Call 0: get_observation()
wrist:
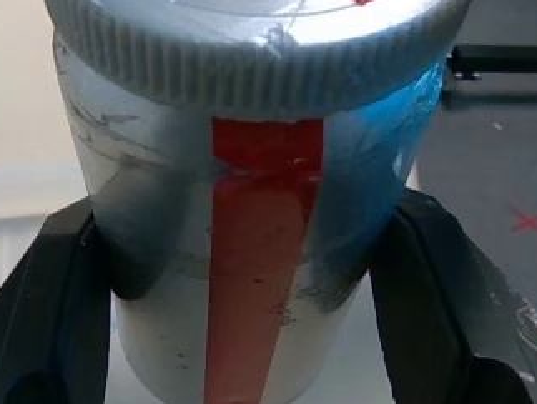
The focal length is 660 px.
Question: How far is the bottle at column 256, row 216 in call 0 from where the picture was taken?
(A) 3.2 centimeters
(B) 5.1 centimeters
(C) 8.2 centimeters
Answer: (C) 8.2 centimeters

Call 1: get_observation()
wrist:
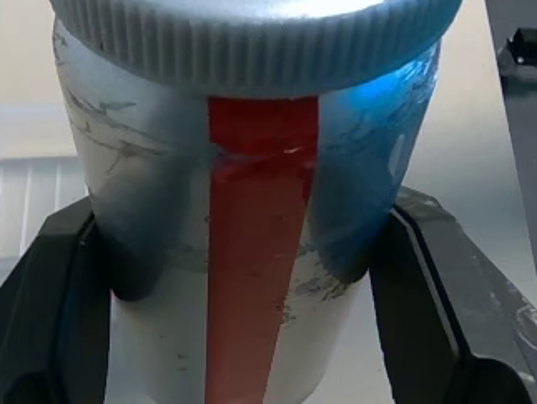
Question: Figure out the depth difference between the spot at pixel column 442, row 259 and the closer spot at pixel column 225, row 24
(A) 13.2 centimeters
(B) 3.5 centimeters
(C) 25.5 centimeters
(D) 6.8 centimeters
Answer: (B) 3.5 centimeters

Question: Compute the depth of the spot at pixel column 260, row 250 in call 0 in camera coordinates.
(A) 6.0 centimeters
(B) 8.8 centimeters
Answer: (B) 8.8 centimeters

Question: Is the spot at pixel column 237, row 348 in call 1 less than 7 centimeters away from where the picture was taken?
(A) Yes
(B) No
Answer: (B) No

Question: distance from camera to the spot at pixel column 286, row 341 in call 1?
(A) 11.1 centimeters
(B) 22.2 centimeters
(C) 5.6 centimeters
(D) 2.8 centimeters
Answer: (A) 11.1 centimeters

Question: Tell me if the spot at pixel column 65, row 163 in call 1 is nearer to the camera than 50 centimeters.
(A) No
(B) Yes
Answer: (B) Yes

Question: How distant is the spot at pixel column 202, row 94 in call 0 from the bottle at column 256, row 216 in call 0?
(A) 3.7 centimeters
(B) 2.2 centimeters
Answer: (B) 2.2 centimeters

